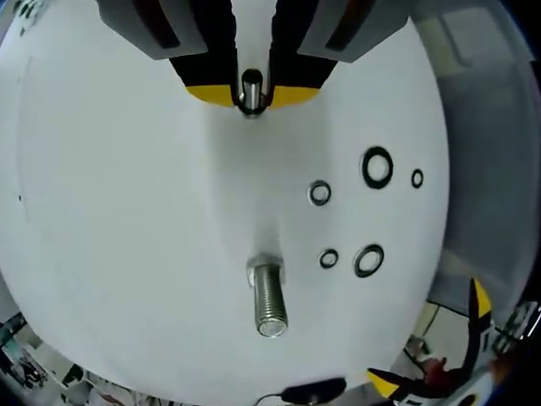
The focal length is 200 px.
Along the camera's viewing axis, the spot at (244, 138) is 13.6 centimeters out.
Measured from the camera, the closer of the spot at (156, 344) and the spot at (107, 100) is the spot at (107, 100).
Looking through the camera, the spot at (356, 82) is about 13.2 centimeters away.
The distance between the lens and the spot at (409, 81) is 13.4 centimeters.
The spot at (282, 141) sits 13.9 centimeters from the camera.
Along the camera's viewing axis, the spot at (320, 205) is 15.2 centimeters out.
